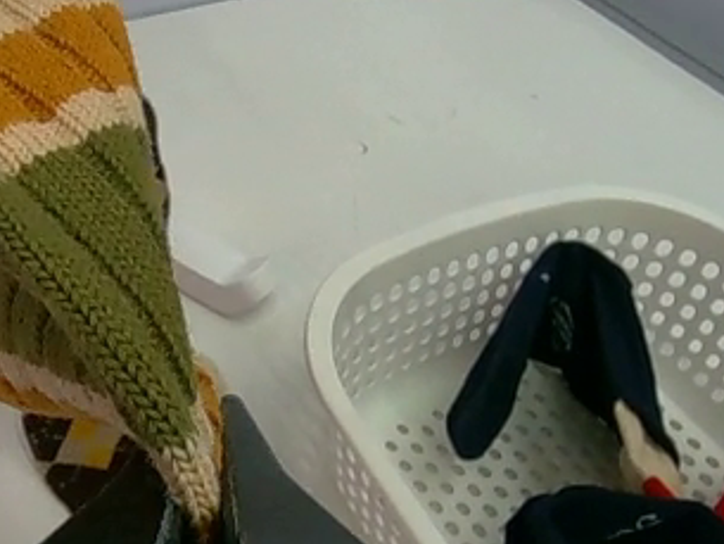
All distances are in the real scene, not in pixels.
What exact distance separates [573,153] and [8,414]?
16.14 inches

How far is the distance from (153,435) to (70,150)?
0.037m

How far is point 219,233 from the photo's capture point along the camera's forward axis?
530 millimetres

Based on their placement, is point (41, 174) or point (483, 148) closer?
point (41, 174)

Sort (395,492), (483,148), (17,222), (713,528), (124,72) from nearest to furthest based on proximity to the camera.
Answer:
(17,222)
(124,72)
(395,492)
(713,528)
(483,148)

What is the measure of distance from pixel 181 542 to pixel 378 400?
1.195 ft

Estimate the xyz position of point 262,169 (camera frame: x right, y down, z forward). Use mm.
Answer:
(-63, -63, 580)

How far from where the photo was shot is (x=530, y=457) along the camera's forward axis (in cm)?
44.7

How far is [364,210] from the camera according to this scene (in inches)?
22.34

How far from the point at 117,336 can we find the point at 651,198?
0.409 m

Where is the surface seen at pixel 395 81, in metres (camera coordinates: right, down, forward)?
(0.021, -0.134, 0.680)

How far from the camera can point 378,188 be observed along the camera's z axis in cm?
58.5

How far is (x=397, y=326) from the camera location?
433 millimetres

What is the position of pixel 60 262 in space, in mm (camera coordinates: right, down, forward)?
(-33, -1, 100)

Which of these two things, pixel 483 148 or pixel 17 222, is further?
pixel 483 148

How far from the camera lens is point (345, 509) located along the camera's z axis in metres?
0.410

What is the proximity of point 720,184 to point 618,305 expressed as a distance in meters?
0.248

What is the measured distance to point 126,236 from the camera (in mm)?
109

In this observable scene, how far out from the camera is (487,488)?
430 mm

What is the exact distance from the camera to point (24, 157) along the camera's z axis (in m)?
0.105

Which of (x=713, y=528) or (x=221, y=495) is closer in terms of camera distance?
(x=221, y=495)

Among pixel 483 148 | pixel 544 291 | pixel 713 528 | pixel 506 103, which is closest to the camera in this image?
pixel 713 528

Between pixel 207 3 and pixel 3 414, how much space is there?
1.350 feet
